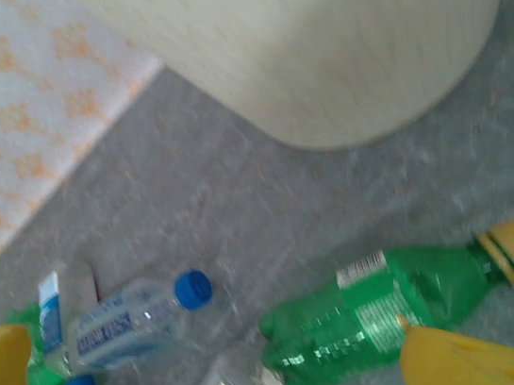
Do we move right or left to line up with the green bottle @ (x=342, y=330)? Right
6 cm forward along the gripper axis — would that still leave it short of the green bottle @ (x=342, y=330)? (Y/N) Y
